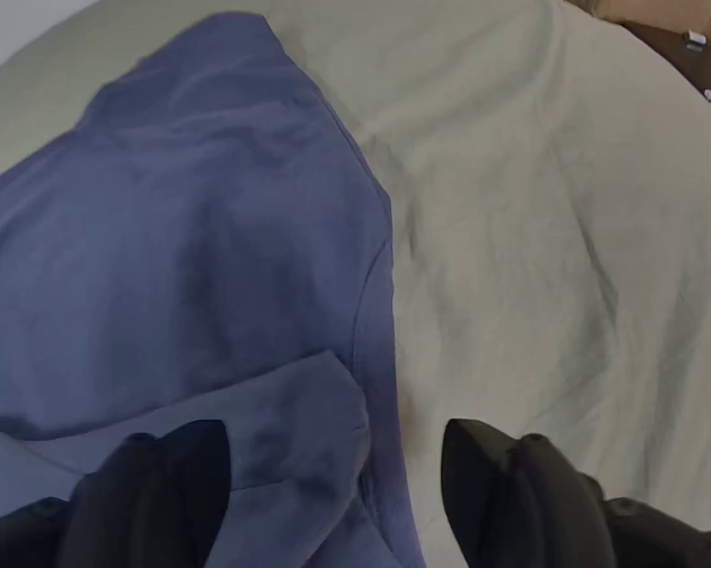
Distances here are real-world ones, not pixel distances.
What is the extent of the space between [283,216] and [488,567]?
0.563ft

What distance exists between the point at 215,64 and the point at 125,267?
176mm

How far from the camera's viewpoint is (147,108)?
231 millimetres

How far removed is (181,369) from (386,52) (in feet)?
0.876

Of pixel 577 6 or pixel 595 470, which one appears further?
pixel 577 6

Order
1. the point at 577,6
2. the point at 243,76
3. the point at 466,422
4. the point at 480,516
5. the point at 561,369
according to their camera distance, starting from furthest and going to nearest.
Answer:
the point at 577,6 → the point at 243,76 → the point at 561,369 → the point at 466,422 → the point at 480,516

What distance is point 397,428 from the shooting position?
0.139 meters

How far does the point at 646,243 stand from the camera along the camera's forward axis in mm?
166

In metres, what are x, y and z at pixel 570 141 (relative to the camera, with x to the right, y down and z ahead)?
(0.142, -0.091, 0.199)

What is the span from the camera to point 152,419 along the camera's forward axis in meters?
0.165

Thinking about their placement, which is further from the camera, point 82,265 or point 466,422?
point 82,265

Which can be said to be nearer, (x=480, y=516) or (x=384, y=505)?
(x=480, y=516)

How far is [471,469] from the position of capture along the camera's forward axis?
104 mm

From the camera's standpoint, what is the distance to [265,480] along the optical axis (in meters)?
0.161

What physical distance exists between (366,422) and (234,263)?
98mm

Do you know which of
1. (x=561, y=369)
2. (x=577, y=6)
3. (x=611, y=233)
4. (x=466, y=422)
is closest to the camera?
(x=466, y=422)

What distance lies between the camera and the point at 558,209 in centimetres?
17.8

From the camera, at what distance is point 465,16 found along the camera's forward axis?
277 mm

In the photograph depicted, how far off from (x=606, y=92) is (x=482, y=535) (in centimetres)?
31.3

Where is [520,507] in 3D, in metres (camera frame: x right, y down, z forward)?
(0.042, 0.056, 0.074)

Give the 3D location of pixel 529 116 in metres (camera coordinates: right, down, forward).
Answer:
(0.118, -0.111, 0.209)

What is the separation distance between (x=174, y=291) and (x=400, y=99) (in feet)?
0.606

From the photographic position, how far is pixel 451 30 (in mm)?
263
